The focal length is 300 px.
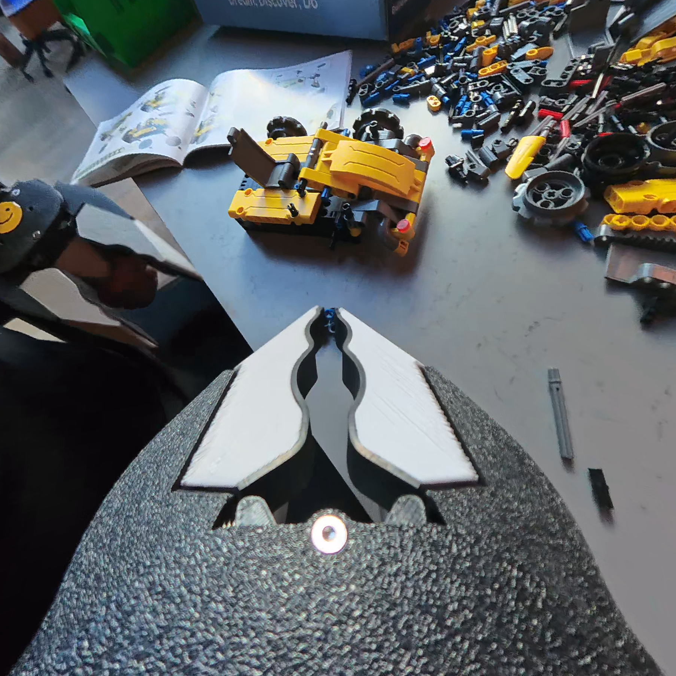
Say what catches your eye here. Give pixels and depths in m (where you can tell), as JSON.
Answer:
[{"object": "yellow model vehicle", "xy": [334, 184], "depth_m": 0.192}, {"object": "small blue pin", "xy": [329, 320]}]

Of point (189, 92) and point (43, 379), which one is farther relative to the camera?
point (189, 92)

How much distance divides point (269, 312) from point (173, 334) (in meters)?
0.200

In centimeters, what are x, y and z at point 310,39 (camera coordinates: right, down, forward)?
(-3.4, -35.2, 36.0)

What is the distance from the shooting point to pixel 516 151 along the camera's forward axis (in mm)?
211

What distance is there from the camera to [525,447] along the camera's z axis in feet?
0.490

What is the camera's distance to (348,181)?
194 mm

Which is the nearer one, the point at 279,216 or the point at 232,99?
the point at 279,216

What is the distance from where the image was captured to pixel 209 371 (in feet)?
1.136

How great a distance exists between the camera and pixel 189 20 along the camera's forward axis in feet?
1.584

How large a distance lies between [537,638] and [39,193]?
0.338 m

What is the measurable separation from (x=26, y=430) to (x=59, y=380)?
5.6cm

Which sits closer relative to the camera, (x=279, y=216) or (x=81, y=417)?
(x=279, y=216)

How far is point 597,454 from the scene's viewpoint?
0.464ft

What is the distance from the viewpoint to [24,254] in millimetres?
206

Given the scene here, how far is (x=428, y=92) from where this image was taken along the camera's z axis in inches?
10.61

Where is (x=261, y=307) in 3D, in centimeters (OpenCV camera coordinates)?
(-5.9, -2.3, 22.7)

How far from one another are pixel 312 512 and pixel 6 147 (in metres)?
4.035
